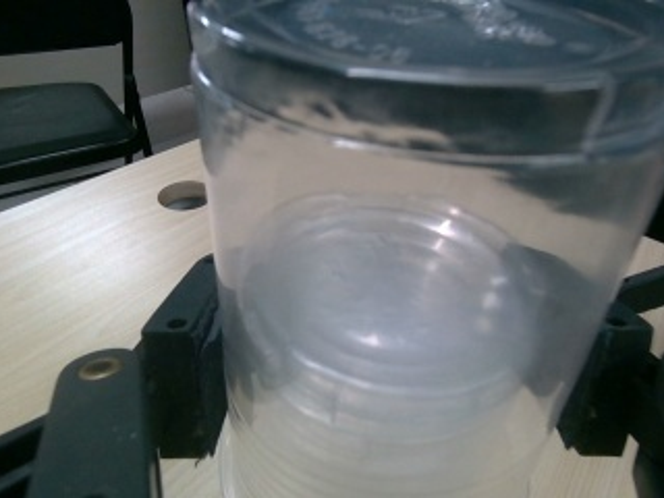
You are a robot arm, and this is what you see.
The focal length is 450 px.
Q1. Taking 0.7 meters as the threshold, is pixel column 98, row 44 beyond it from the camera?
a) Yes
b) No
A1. a)

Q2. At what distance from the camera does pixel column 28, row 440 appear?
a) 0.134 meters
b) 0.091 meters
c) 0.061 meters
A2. c)

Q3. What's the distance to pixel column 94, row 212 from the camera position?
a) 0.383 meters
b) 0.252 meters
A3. a)

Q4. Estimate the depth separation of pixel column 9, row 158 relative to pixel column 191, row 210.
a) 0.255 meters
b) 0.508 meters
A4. b)

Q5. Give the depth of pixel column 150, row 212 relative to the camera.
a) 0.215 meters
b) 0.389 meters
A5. b)

